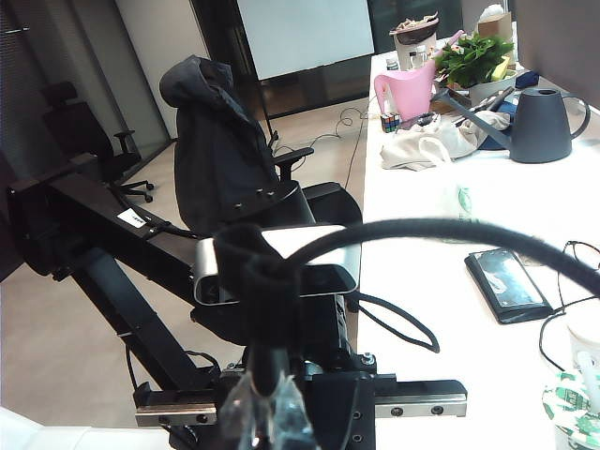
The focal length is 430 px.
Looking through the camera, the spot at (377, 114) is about 1.89 metres away.
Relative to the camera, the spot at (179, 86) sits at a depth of 1.51 metres.
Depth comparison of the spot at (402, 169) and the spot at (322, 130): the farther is the spot at (322, 130).
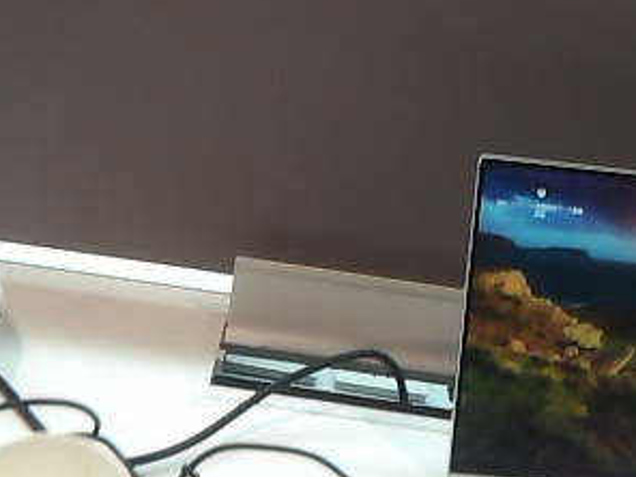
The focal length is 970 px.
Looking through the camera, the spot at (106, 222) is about 0.76 metres away.
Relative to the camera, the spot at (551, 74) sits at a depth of 0.71 metres.
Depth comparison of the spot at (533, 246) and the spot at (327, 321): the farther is the spot at (327, 321).
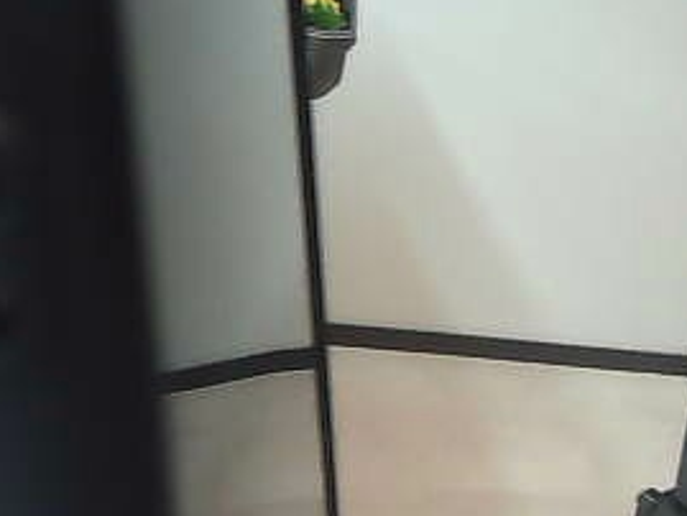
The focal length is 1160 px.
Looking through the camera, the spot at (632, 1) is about 2.15 metres away.
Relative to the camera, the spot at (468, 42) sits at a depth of 2.19 metres.
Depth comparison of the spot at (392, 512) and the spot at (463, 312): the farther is the spot at (463, 312).
